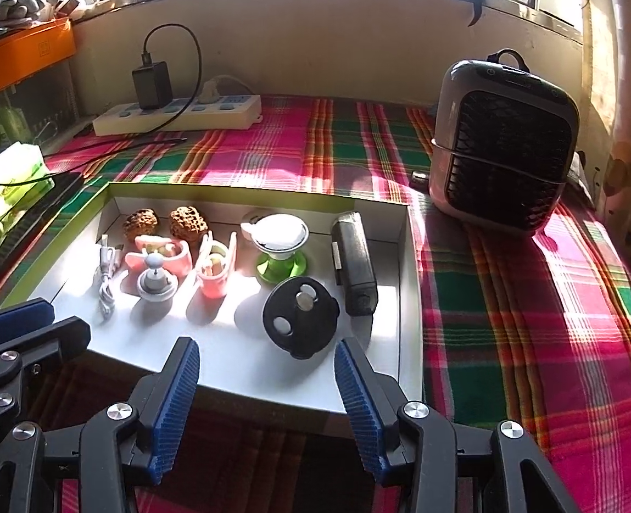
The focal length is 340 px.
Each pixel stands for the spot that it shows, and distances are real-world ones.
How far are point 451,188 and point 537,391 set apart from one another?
0.163 metres

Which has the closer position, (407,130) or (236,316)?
(236,316)

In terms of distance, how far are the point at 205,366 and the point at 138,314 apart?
0.197 feet

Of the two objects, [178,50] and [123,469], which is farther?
[178,50]

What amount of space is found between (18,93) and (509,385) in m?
0.676

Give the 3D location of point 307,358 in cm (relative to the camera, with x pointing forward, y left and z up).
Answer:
(17.7, 0.3, -5.5)

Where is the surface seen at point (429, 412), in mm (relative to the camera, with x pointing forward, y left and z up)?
(79, -31, -40)

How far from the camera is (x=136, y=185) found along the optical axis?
0.791 feet

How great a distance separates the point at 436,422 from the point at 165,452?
0.225ft

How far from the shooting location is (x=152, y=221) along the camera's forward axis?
227 mm

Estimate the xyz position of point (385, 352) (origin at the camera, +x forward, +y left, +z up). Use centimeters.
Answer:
(18.1, -4.0, -5.3)

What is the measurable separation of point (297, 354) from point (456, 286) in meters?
0.124

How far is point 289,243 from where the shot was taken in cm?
19.5

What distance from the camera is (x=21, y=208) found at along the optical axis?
0.278 m

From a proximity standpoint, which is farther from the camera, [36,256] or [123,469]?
[36,256]

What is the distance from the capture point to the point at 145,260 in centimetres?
18.6

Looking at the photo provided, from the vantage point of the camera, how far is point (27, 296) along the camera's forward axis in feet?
0.532

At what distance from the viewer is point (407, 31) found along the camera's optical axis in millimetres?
413

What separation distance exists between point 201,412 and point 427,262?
0.586 ft

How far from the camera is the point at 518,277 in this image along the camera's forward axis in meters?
0.230

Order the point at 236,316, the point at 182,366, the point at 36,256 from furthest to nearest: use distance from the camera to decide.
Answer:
1. the point at 36,256
2. the point at 236,316
3. the point at 182,366

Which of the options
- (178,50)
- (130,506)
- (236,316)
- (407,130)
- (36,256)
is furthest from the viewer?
(178,50)

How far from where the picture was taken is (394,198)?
0.293 m
